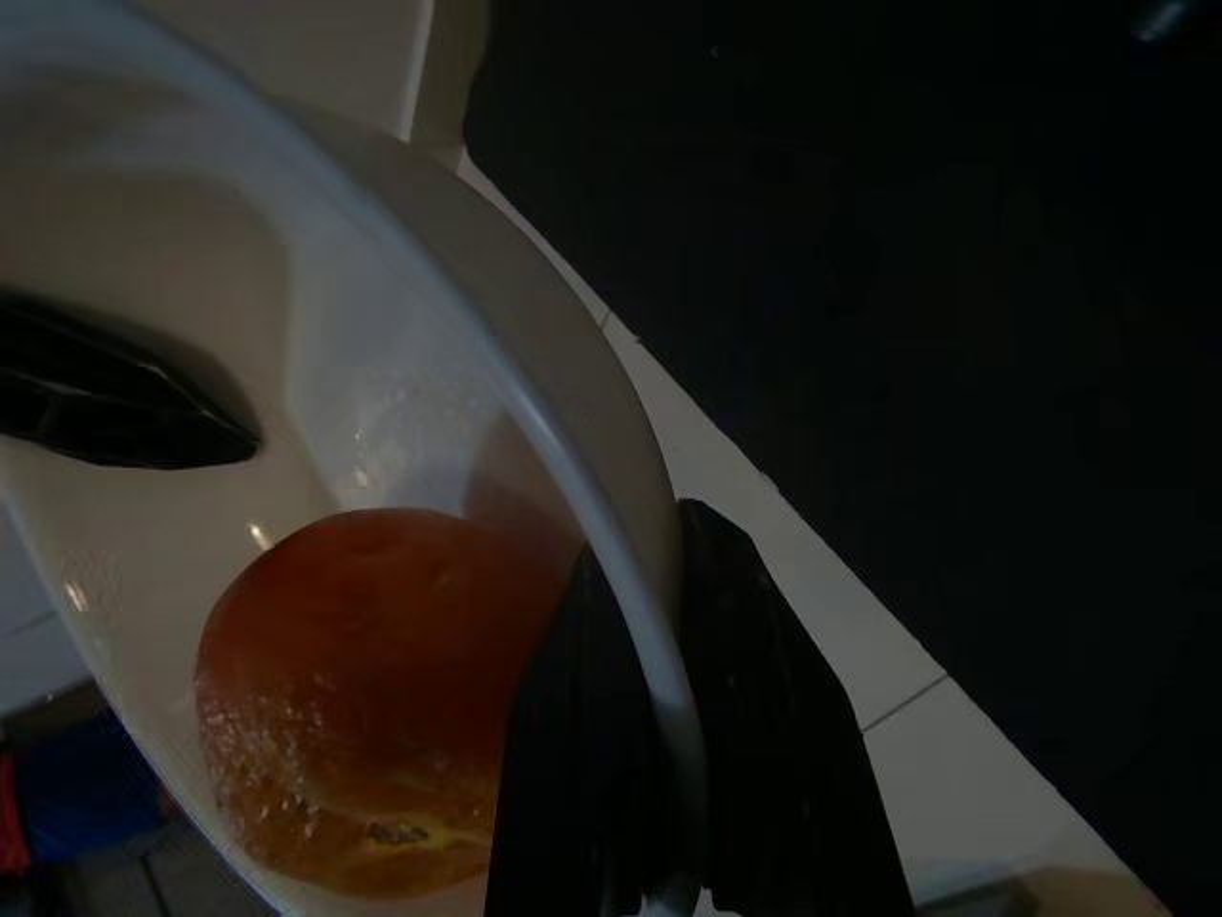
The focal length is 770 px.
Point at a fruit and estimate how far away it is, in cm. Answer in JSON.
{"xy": [367, 650], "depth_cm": 10.2}
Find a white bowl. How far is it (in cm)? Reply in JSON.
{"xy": [125, 123], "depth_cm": 9.7}
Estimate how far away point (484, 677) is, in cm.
10.1
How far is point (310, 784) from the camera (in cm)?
9.8
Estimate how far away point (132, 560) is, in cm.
16.0
